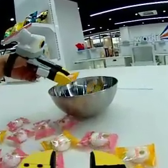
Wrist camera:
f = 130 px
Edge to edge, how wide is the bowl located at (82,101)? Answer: 15.8 cm
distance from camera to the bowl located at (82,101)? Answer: 29.8 cm
